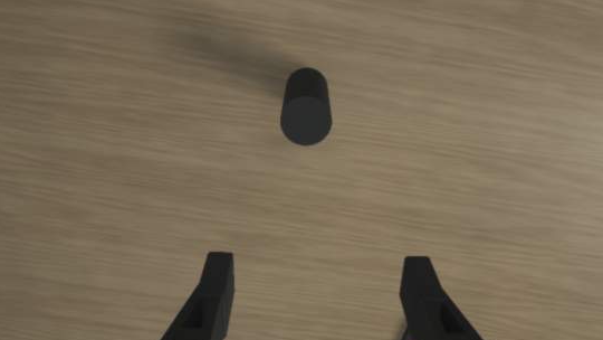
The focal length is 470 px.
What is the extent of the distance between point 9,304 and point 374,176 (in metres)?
0.348

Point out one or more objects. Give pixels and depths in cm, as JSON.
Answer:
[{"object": "cylinder", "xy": [306, 107], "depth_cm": 27.1}]

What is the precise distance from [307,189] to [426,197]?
9.4 centimetres

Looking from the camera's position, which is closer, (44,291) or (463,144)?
(463,144)

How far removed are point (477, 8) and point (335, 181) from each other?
157 mm

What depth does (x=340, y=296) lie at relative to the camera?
418mm

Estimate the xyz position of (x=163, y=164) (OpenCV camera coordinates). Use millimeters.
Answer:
(-107, -4, 367)

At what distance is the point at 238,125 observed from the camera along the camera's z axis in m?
0.353

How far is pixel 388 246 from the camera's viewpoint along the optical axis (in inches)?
15.57

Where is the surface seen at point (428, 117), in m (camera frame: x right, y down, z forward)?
(0.093, -0.038, 0.348)

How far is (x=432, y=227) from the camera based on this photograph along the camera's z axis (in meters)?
0.387

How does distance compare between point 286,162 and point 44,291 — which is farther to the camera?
point 44,291

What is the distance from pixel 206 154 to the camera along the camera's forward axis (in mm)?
363

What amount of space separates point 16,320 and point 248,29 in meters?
0.345

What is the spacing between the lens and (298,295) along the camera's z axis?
1.374ft

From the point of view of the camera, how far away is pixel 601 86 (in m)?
0.336

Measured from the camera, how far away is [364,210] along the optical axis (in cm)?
38.1
